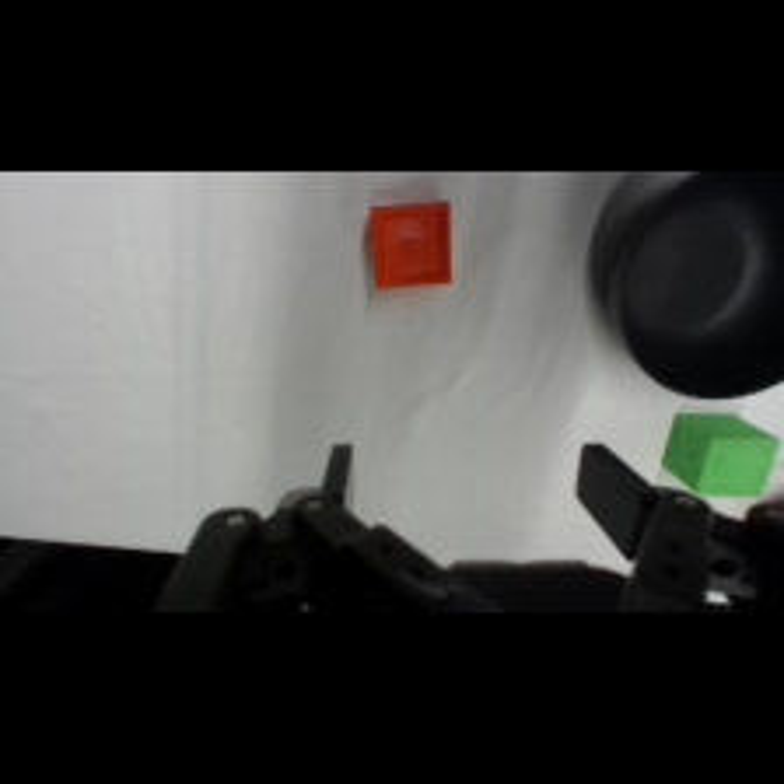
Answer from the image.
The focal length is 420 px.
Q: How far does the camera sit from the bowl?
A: 35.5 cm.
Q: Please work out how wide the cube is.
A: 5.4 cm.
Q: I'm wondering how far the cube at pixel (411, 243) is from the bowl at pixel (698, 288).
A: 25.0 cm.
